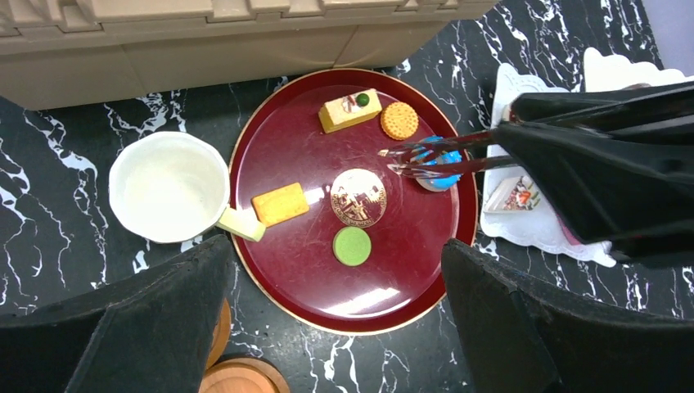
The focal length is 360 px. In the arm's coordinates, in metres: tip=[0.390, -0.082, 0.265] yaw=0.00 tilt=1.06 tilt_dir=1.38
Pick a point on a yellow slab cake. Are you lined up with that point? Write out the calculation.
Yellow slab cake: at (348, 110)
Where the gripper would land, going straight down: (263, 248)
Error right in the image: about 0.082 m
Error up in the image: about 0.150 m
Image right, in the arm's axes = (cos(yaw), sin(yaw)) = (cos(0.00), sin(0.00)) = (1.000, 0.000)
Image up, in the arm's axes = (-sin(yaw), cos(yaw)) = (0.000, 1.000)
Move = error right * image right + error up * image up = 0.082 * (1.000, 0.000) + 0.150 * (0.000, 1.000) = (0.082, 0.150) m
Goal = tip + move = (0.390, -0.082) + (0.082, 0.150) = (0.472, 0.068) m
Length of the move = sqrt(0.082^2 + 0.150^2) = 0.171 m
Lined up (within 0.02 m)? 0.171 >= 0.02, so no
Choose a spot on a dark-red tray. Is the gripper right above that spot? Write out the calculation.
Dark-red tray: at (365, 299)
Where the gripper would land, going straight down: (263, 248)
Error right in the image: about 0.117 m
Error up in the image: about -0.057 m
Image right, in the arm's axes = (cos(yaw), sin(yaw)) = (cos(0.00), sin(0.00)) = (1.000, 0.000)
Image up, in the arm's axes = (-sin(yaw), cos(yaw)) = (0.000, 1.000)
Move = error right * image right + error up * image up = 0.117 * (1.000, 0.000) + (-0.057) * (0.000, 1.000) = (0.117, -0.057) m
Goal = tip + move = (0.390, -0.082) + (0.117, -0.057) = (0.507, -0.139) m
Length of the move = sqrt(0.117^2 + (-0.057)^2) = 0.130 m
Lined up (within 0.02 m)? 0.130 >= 0.02, so no
